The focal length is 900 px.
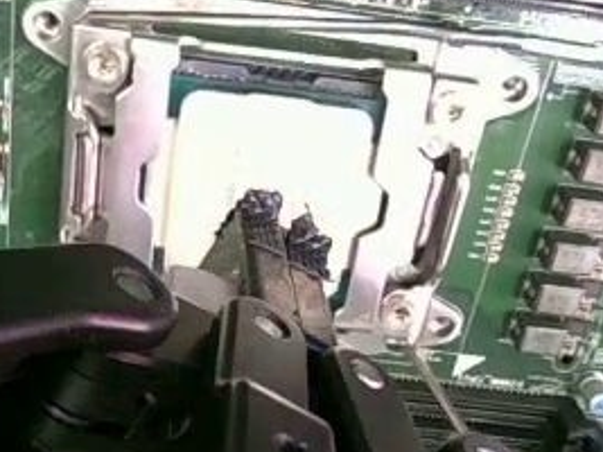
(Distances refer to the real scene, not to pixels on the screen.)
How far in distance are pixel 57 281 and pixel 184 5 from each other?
88mm

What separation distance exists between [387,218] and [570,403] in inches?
2.80

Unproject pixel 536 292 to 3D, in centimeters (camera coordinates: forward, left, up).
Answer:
(20.4, -5.1, -1.5)

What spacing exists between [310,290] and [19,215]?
0.262 ft

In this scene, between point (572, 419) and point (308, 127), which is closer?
point (308, 127)

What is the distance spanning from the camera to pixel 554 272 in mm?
205

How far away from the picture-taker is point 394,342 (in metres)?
0.210

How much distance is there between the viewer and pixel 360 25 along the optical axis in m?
0.181

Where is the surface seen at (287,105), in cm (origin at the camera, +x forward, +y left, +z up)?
(17.9, 0.3, 2.3)

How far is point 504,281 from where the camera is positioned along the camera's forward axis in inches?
8.22

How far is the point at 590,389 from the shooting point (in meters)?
0.217

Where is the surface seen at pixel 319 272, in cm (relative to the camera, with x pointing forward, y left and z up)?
(15.5, -0.3, -0.8)

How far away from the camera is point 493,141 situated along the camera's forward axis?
0.194 metres

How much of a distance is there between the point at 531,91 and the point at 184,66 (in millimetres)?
70

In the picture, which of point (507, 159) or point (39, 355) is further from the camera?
point (507, 159)

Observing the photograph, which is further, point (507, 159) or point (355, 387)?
point (507, 159)

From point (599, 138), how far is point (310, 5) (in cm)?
6.6

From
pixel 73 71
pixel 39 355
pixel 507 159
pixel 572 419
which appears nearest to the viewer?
pixel 39 355

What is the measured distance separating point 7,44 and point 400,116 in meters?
0.079

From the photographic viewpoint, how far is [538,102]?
7.56 inches

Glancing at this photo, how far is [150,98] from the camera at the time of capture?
17.8 cm

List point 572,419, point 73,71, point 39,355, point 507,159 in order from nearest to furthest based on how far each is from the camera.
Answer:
point 39,355 < point 73,71 < point 507,159 < point 572,419

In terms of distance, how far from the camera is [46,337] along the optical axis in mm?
95
